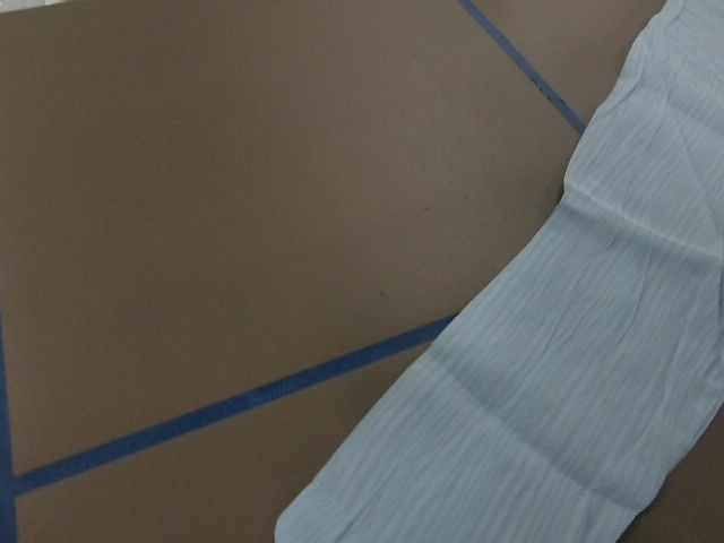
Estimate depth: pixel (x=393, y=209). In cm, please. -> 34.0
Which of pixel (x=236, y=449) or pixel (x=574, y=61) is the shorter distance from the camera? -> pixel (x=236, y=449)
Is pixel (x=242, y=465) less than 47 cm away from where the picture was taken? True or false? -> True.
